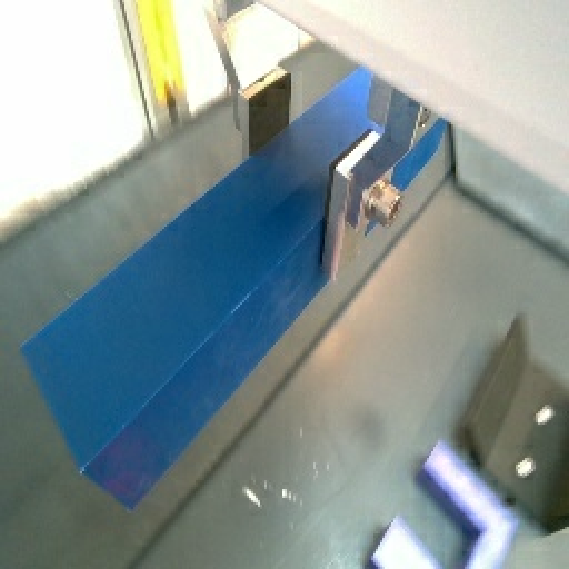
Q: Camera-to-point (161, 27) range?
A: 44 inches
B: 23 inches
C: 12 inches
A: C
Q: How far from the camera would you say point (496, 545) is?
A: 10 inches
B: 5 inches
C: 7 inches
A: A
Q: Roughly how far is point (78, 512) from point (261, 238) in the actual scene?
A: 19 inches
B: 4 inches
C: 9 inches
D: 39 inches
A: C
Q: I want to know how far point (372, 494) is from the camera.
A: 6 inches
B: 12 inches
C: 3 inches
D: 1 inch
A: B
